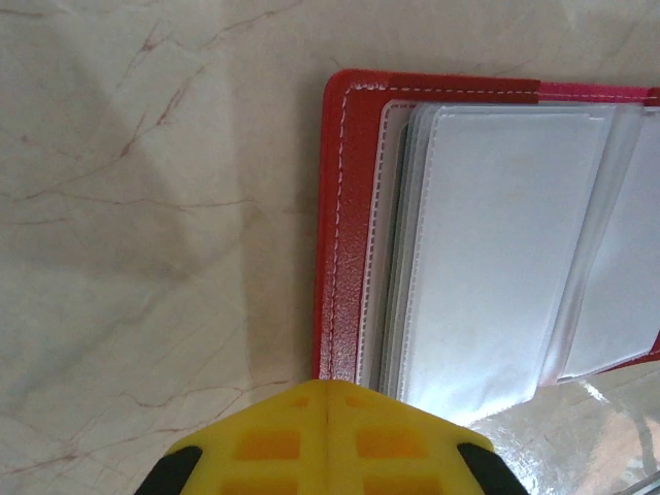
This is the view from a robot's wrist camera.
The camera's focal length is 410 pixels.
<question>Say whether the spot at pixel (308, 118) is located less than 4 centimetres from the camera that shot this. Write 1 for yes and 0 for no.</question>
<answer>0</answer>
<question>Say whether the spot at pixel (589, 278) is located less than 7.7 centimetres from the camera that shot this. Write 1 for yes and 0 for no.</question>
<answer>0</answer>
<question>Say whether the spot at pixel (241, 420) is located less than 3 centimetres from the camera that shot this. Write 1 for yes and 0 for no.</question>
<answer>0</answer>
<question>Say whether the spot at pixel (503, 107) is located less than 14 centimetres from the camera that shot this. Write 1 for yes and 0 for no.</question>
<answer>1</answer>
<question>Say whether the spot at pixel (162, 398) is located less than 20 centimetres from the camera that shot this. Write 1 for yes and 0 for no.</question>
<answer>1</answer>
<question>Say whether the spot at pixel (87, 362) is located less than 20 centimetres from the camera that shot this. Write 1 for yes and 0 for no.</question>
<answer>1</answer>
<question>Tell me how far into the scene the spot at pixel (155, 326) sits, measured from the camera. A rough figure will do. Write numbers in words.</question>
<answer>Nine centimetres</answer>
